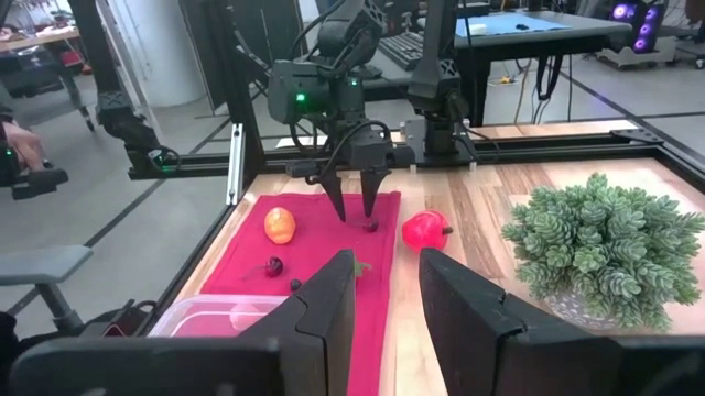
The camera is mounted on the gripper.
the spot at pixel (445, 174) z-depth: 0.64 meters
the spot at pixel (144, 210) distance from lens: 2.28 meters
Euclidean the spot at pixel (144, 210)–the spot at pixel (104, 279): 0.64 meters
